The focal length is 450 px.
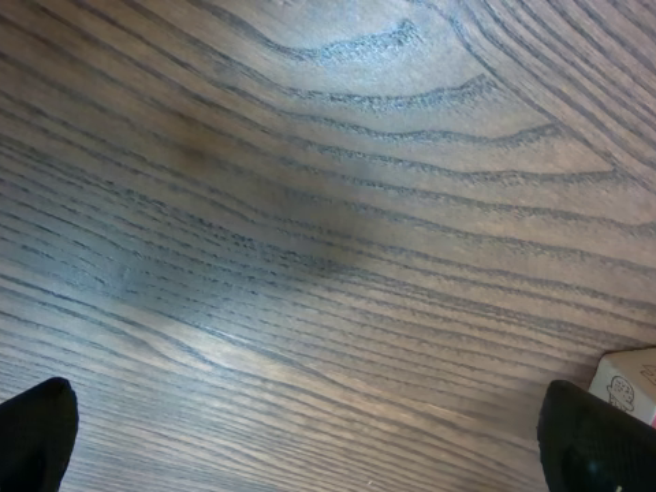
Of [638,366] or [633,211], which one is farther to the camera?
[638,366]

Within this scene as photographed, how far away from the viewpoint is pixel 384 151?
0.144 metres

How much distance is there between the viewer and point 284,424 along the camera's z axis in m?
0.190

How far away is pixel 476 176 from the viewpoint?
6.07 inches

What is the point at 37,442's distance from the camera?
0.254 feet

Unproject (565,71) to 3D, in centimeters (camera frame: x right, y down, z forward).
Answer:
(7.4, -5.5, 14.4)

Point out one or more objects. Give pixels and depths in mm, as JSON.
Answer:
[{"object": "table", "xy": [271, 205], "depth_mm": 145}]

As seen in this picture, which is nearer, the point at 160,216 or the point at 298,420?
the point at 160,216

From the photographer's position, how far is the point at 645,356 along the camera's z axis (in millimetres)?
205

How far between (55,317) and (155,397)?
4.9 centimetres

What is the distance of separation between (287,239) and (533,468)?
19.2 centimetres

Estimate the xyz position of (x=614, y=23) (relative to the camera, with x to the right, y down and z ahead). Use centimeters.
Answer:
(8.7, -6.8, 14.0)

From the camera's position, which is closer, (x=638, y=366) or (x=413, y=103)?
(x=413, y=103)

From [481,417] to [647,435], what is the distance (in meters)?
0.150

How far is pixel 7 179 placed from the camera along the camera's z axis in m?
0.125

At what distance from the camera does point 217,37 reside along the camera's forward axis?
0.393 feet

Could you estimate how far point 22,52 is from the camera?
0.112m

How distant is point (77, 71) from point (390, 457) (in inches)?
7.96
